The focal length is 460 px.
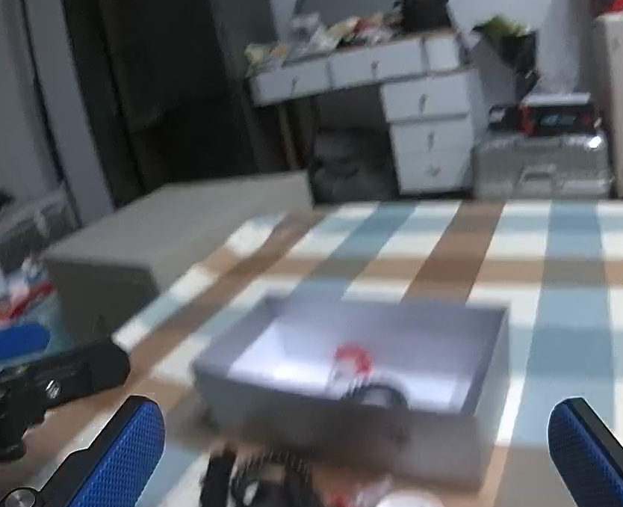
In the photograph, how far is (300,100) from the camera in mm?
2287

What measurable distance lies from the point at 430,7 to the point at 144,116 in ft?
5.487

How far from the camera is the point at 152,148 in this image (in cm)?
252.8

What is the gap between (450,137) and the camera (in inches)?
66.50

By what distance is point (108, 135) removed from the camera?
8.771 ft

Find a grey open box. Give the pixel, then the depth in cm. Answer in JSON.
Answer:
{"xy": [346, 420], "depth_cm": 22.6}

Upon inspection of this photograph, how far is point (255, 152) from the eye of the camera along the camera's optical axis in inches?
84.72

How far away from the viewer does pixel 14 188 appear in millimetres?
2827

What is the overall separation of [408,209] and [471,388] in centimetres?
39.9

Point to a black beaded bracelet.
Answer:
[382,395]

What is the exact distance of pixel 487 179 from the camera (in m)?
1.451

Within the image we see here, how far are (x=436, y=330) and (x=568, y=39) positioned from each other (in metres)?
1.985

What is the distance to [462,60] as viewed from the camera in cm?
165.4

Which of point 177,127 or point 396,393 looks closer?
point 396,393

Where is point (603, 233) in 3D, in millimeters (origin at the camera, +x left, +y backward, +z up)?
(-321, -436, 24)

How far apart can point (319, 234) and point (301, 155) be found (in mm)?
1712

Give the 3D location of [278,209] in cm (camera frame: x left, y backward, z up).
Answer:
(5.4, -74.3, 7.2)

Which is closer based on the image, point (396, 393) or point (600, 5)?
point (396, 393)

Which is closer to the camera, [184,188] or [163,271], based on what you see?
[163,271]
